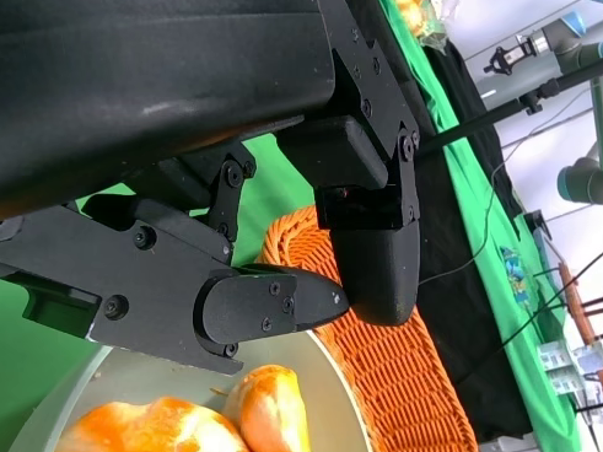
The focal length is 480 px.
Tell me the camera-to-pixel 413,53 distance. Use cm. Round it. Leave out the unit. 94
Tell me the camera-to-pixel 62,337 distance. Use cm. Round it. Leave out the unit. 27
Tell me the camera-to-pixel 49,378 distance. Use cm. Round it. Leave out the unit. 25
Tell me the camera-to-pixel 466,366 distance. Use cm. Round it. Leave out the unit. 96
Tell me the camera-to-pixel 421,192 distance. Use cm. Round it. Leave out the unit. 92
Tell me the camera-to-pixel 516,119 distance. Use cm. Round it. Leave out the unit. 185
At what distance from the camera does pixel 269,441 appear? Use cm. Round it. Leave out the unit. 24
